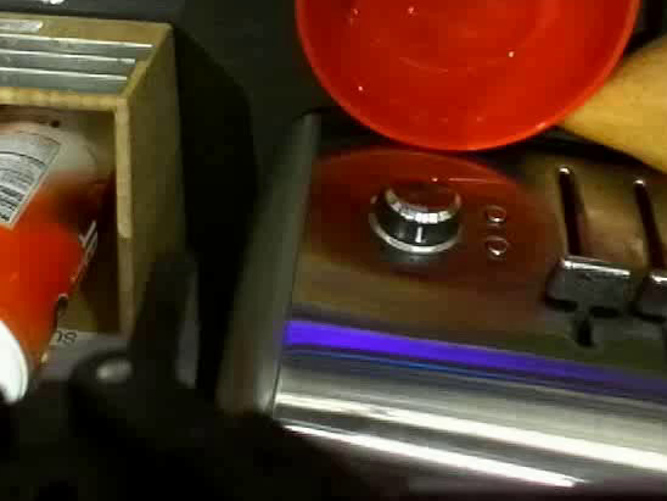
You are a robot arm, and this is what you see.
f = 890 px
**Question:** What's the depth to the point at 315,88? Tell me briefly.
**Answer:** 44.0 centimetres from the camera.

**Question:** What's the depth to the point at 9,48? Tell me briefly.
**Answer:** 39.5 centimetres from the camera.

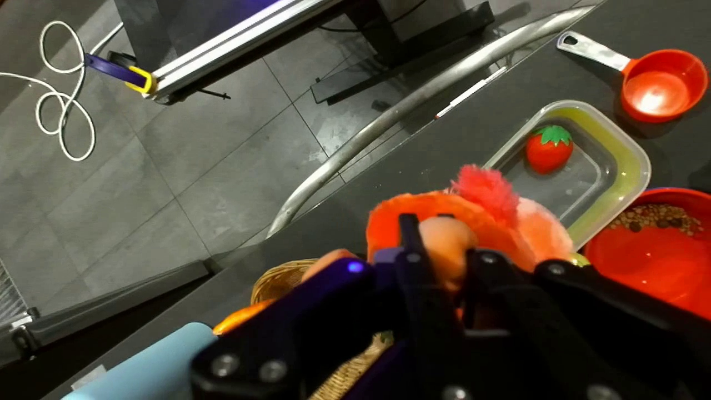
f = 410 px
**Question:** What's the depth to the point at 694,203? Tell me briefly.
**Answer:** 37.5 centimetres from the camera.

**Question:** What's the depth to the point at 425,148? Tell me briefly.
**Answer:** 47.1 centimetres from the camera.

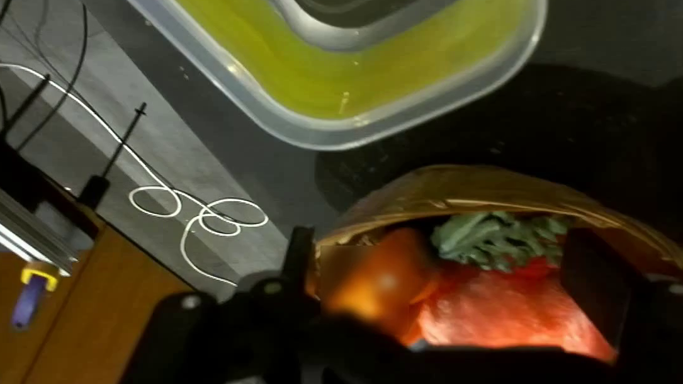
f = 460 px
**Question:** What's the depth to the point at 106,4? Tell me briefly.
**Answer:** 23.0 centimetres from the camera.

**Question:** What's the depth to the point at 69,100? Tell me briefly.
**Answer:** 152.0 centimetres from the camera.

